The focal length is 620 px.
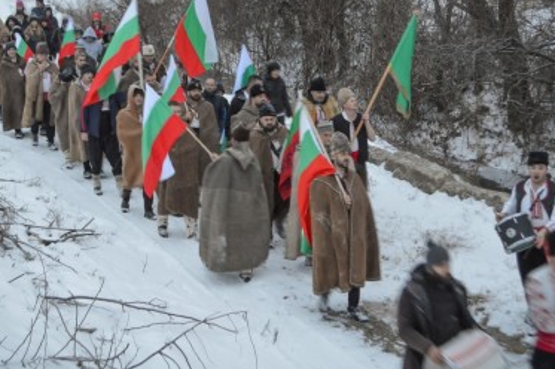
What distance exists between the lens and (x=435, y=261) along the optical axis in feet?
14.5

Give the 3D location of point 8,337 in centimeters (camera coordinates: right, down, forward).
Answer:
(-217, 122, 502)

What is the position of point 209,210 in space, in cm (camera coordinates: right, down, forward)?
(-85, 32, 774)

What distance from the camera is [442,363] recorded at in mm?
4261

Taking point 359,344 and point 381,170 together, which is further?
point 381,170

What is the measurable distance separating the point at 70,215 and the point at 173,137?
2.00 meters

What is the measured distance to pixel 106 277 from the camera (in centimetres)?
693

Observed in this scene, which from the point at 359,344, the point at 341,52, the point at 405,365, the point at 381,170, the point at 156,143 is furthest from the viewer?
the point at 341,52

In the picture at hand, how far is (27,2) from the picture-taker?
27.6 metres

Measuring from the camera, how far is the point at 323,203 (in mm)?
6784

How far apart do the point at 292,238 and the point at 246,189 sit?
3.09 feet

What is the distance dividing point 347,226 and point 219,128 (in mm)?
4789

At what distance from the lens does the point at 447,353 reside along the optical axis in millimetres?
4237

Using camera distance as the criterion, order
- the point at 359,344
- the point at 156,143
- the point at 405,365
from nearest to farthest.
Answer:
1. the point at 405,365
2. the point at 359,344
3. the point at 156,143

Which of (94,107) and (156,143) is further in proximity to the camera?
(94,107)

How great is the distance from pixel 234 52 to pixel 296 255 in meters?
13.3

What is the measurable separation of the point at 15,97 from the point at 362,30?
32.2 ft

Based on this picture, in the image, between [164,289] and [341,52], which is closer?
[164,289]

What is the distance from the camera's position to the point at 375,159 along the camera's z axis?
38.7 feet

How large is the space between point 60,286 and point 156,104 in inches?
104

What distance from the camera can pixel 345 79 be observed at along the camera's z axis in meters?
18.0

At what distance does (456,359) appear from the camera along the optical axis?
4.21 meters

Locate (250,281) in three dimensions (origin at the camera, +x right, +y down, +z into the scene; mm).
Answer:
(-341, 1215, 7907)
